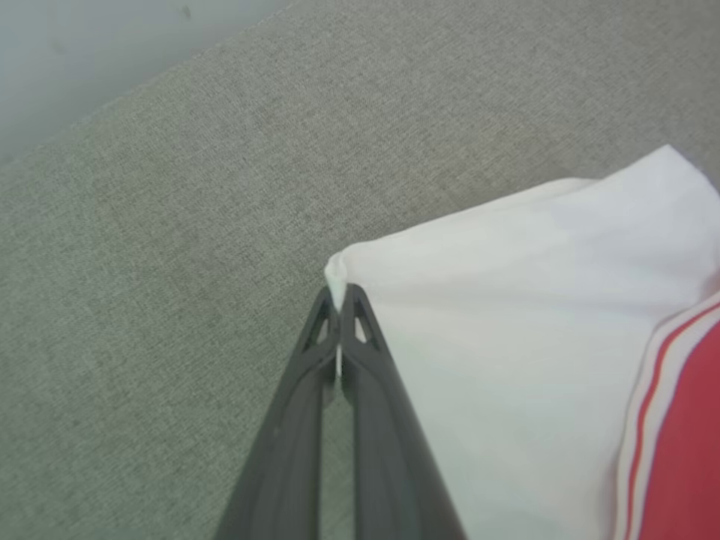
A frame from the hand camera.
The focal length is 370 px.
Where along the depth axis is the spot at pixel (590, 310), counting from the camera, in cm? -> 13.9 cm
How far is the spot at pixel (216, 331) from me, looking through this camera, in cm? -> 12.6 cm
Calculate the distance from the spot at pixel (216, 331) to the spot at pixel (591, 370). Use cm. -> 13.7 cm
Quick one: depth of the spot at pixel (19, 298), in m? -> 0.120 m
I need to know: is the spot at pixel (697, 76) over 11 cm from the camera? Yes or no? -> yes
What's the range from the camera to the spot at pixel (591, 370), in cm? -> 13.4 cm
